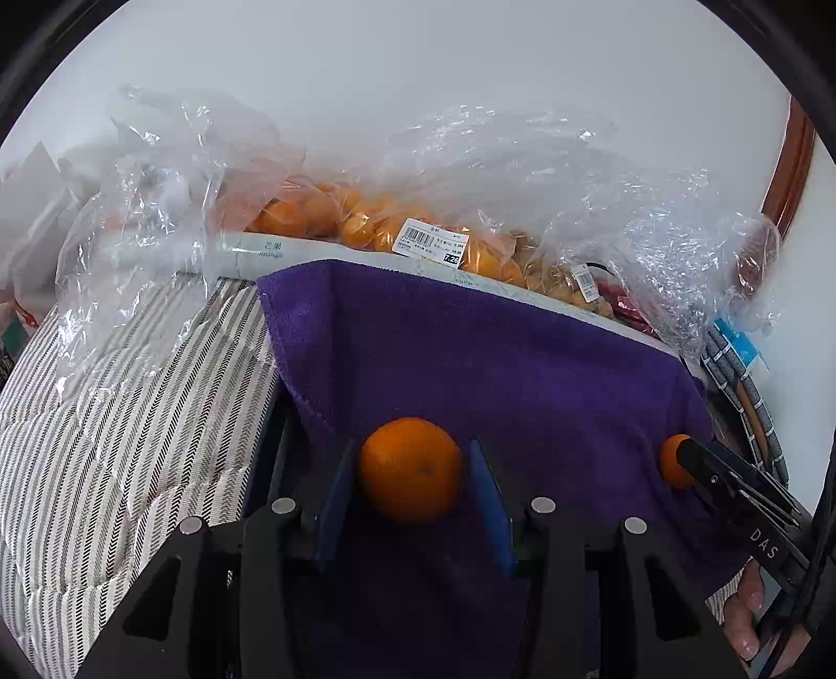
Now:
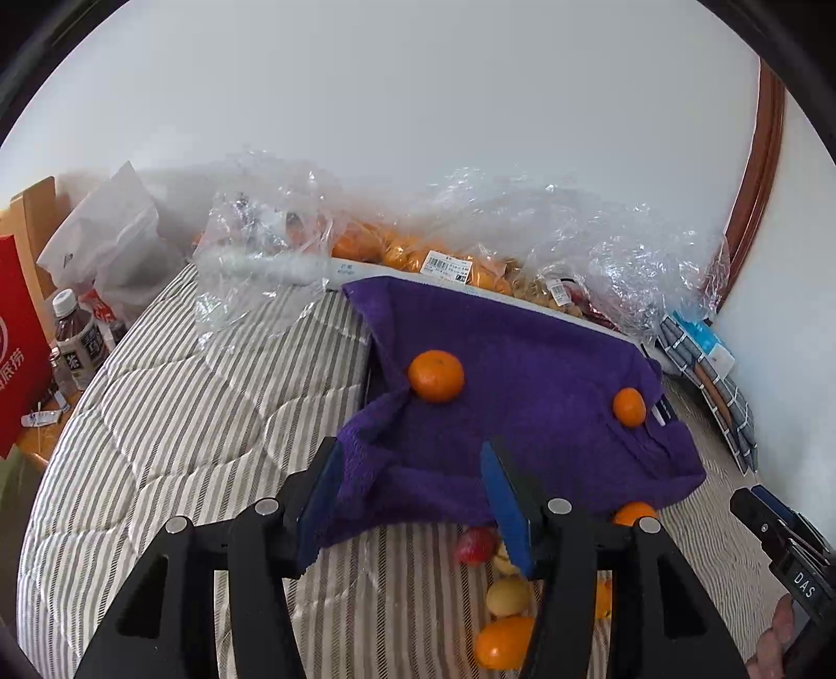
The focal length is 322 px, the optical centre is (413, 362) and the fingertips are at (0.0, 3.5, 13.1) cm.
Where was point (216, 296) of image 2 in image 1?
[78, 316]
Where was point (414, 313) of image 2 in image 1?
[372, 321]
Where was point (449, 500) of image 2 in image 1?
out of view
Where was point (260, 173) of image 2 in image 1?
[136, 122]
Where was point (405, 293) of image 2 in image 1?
[359, 288]
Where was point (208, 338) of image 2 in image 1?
[65, 383]
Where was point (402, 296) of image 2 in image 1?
[354, 293]
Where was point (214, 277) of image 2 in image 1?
[74, 286]
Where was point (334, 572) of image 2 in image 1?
out of view
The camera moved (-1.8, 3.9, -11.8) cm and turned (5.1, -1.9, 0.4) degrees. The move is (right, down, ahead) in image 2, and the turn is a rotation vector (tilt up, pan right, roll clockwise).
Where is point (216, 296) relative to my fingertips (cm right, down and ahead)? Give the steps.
Same point in image 1: (78, 316)
Lens distortion: too large to triangulate
Depth by eye ≈ 22.4 cm
Right of the camera ≈ -16.1 cm
Down from the camera ≈ -5.4 cm
From the fingertips = (right, down, depth) - fingertips = (-16.1, -5.4, 22.4) - (0.0, 3.5, 13.1) = (-16.1, -8.9, 9.3) cm
If I closed now, would that point be between the fingertips? no
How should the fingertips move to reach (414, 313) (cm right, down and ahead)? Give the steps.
Same point in image 1: (372, 321)
Lens distortion: small
Without the rotation = (372, 321) rotated by (-5.1, 1.9, -0.4) degrees = (383, 350)
Parallax in y = 350 - 313 = 37 px
Pixels from centre = 350 - 362 = -12 px
Depth = (focal length · move down - pixels from centre · move ahead) / parallax = (322 · 3.9 - (-12) · (-11.8)) / 37 = (1255.8 - 141.6) / 37 = 1114.2 / 37 = 30.1 cm
Right of the camera = (x - centre x) · depth / focal length = (414 - 413) · 30.1 / 322 = 0.1 cm
Down from the camera = (y - centre y) · depth / focal length = (313 - 362) · 30.1 / 322 = -4.6 cm
From the fingertips = (right, down, depth) - fingertips = (0.1, -4.6, 30.1) - (0.0, 3.5, 13.1) = (0.1, -8.1, 17.0) cm
If I closed now, would that point be between the fingertips? no
